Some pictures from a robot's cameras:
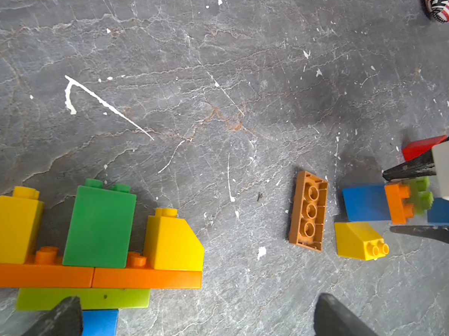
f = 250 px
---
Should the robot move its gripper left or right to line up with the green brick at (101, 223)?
left
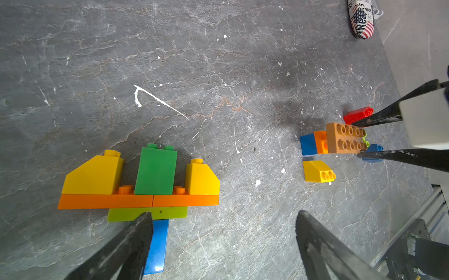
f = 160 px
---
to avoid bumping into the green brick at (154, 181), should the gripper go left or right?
right
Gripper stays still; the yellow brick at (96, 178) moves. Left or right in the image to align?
right
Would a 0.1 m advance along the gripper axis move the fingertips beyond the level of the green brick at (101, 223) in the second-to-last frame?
yes
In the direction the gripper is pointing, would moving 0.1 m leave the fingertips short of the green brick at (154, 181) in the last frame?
no
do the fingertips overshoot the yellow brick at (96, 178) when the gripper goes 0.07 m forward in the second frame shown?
yes
